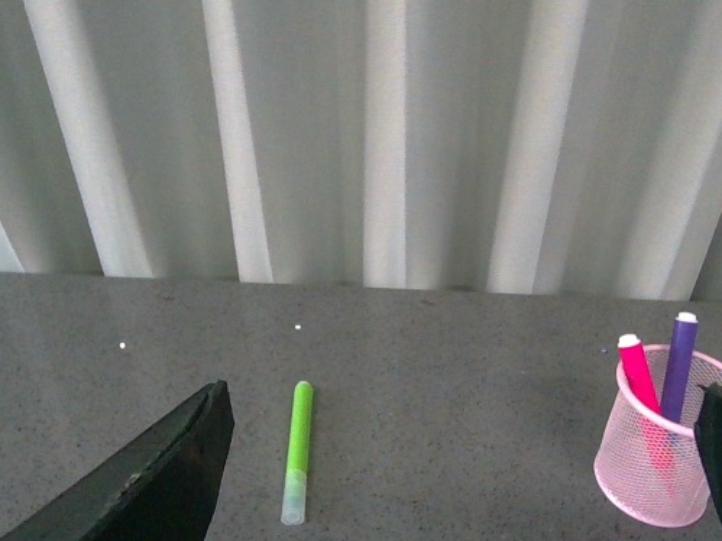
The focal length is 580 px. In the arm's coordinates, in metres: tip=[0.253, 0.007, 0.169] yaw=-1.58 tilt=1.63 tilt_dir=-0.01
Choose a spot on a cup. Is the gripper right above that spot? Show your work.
Cup: at (653, 473)
Where the gripper would land: below the image
Error right in the image ≈ 0.164 m
Error up in the image ≈ 0.209 m
Image right, in the arm's axes = (cos(yaw), sin(yaw)) = (cos(-1.58), sin(-1.58)) = (-0.009, -1.000)
Image up, in the arm's axes = (-sin(yaw), cos(yaw)) = (1.000, -0.009)
Move = error right × image right + error up × image up = 0.164 × (-0.009, -1.000) + 0.209 × (1.000, -0.009) = (0.208, -0.166) m
New position = tip + move = (0.253, 0.007) + (0.208, -0.166) = (0.461, -0.159) m
Length of the move = √(0.208² + (-0.166)²) = 0.266 m
Lined up (within 0.02 m)? 0.266 ≥ 0.02, so no
